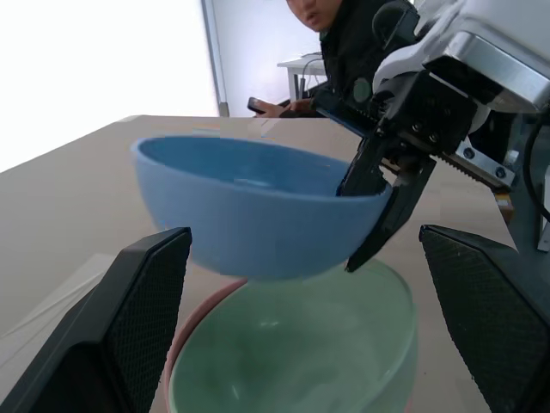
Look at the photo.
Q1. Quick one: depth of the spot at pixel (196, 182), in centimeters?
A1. I'd estimate 13.2 centimeters.

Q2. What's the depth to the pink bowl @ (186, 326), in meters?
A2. 0.227 meters.

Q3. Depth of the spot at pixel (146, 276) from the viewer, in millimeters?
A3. Roughly 69 millimeters from the viewpoint.

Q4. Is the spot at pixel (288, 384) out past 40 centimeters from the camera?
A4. no

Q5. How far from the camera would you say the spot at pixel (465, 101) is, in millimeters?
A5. Roughly 155 millimeters from the viewpoint.

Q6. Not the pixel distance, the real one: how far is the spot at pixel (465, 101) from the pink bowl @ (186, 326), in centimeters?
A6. I'd say 20.9 centimeters.

